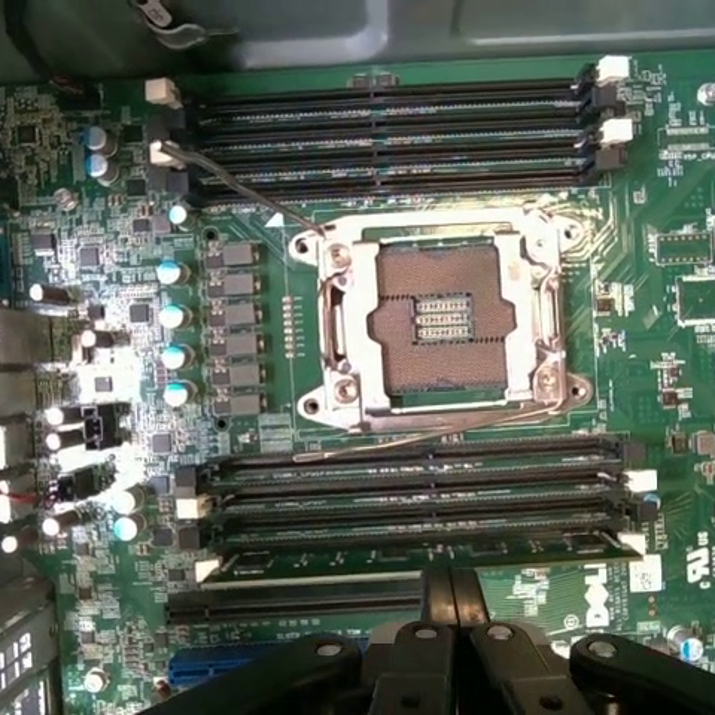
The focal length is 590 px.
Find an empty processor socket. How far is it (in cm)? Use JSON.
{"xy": [435, 321], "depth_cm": 20.6}
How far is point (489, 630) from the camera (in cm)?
10.8
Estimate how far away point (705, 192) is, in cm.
20.8
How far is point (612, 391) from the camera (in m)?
0.21
